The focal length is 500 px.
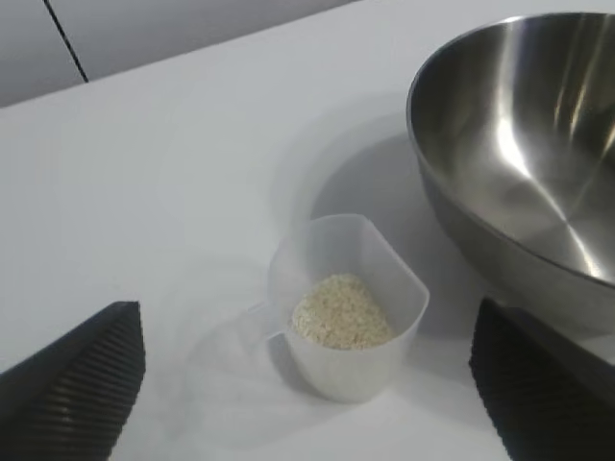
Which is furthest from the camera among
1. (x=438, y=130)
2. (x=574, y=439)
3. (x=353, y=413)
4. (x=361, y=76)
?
(x=361, y=76)

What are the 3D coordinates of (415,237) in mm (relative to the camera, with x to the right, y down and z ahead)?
(69, 13, 335)

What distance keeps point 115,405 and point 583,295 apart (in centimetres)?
20.1

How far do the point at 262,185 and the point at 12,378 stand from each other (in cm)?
29.6

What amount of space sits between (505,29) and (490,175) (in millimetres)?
99

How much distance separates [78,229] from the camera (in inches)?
14.05

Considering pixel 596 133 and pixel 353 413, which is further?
pixel 596 133

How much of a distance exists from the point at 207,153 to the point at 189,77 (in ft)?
0.372

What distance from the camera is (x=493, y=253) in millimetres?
249

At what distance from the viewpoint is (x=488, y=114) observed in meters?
0.363

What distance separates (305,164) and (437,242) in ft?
0.396

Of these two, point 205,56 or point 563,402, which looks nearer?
point 563,402

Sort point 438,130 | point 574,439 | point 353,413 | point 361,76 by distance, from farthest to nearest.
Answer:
point 361,76 → point 438,130 → point 353,413 → point 574,439

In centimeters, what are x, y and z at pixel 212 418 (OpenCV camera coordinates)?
(-5.3, 10.6, 26.5)

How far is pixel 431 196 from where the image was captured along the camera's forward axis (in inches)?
10.95

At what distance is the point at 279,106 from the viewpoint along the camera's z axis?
43.7 centimetres

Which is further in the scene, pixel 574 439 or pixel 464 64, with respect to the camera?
pixel 464 64

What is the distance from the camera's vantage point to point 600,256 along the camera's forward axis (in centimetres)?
31.2

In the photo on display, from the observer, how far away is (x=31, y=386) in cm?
8.1

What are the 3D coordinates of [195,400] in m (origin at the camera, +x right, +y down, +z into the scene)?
(-0.064, 0.100, 0.271)

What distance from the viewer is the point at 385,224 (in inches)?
13.55

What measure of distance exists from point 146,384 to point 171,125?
0.757 ft

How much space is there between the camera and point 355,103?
43.4cm
